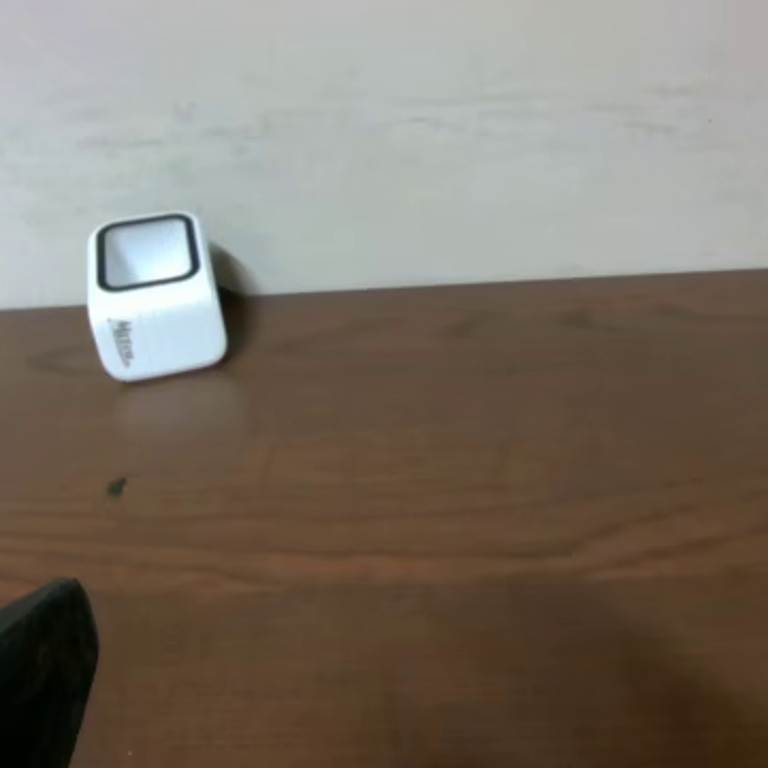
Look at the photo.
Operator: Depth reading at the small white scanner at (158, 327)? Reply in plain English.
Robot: Depth: 0.477 m.
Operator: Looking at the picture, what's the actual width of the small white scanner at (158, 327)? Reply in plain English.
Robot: About 0.085 m, judging by the image.
